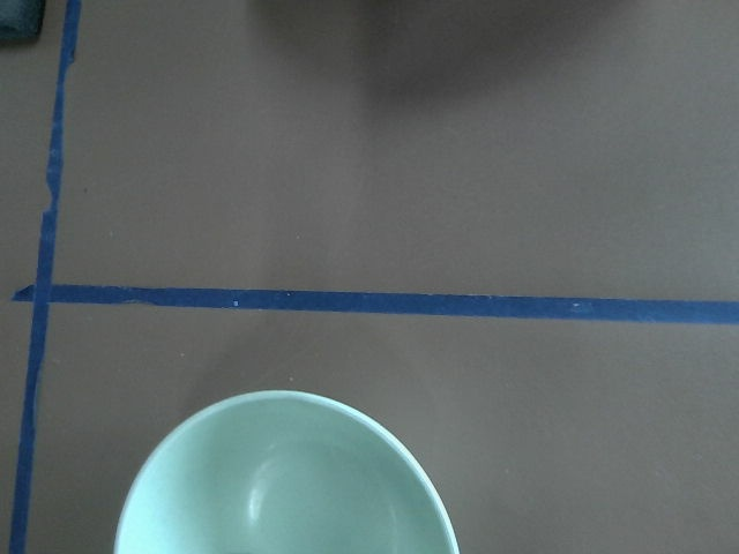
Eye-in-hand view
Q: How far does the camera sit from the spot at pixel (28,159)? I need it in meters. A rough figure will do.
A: 0.30
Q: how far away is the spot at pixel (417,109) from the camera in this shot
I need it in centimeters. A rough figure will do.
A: 27
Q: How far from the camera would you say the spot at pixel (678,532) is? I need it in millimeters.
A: 228
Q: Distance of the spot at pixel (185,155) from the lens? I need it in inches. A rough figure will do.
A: 11
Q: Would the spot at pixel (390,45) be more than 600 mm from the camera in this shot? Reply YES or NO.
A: NO
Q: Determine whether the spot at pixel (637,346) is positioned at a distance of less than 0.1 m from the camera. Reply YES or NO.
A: NO
